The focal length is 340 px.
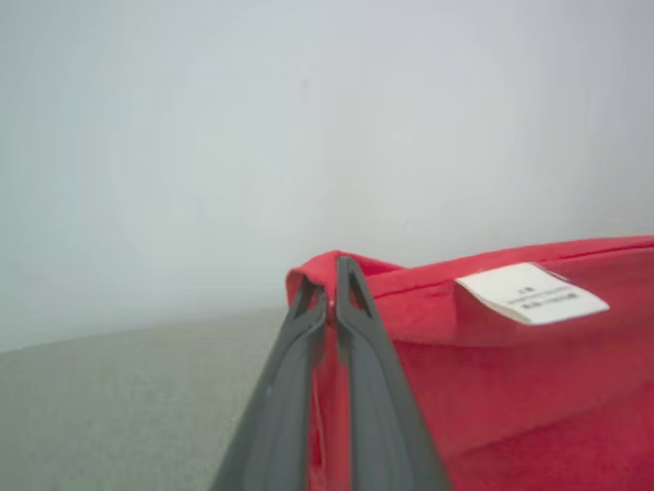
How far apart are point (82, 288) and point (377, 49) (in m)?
0.495

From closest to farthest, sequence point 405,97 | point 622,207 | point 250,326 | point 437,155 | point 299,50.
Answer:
point 250,326 < point 299,50 < point 405,97 < point 437,155 < point 622,207

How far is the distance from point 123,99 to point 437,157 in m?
0.412

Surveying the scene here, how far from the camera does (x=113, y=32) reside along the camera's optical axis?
0.331 metres

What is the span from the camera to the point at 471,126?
0.483m

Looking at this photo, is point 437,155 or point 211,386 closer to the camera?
point 211,386

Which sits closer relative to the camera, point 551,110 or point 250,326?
point 250,326

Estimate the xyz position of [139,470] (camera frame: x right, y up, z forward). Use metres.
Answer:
(-0.113, -0.135, 0.196)

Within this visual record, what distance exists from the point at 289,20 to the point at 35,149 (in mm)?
322

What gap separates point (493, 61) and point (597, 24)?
0.185m

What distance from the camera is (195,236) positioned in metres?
0.448

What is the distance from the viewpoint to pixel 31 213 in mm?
387

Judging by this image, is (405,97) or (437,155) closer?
(405,97)

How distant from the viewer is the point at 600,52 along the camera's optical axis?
483mm

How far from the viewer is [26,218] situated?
388 millimetres

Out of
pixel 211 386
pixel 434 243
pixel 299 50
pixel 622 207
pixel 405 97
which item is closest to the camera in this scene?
pixel 211 386

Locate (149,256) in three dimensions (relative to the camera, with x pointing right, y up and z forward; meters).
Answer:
(-0.239, -0.015, 0.443)

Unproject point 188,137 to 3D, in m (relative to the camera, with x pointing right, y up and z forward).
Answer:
(-0.167, 0.130, 0.394)

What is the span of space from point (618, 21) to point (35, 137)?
804 millimetres

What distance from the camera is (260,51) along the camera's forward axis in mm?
372

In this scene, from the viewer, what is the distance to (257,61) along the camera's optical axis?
0.375 m

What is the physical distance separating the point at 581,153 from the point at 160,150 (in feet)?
2.135

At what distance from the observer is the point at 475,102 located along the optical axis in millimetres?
469
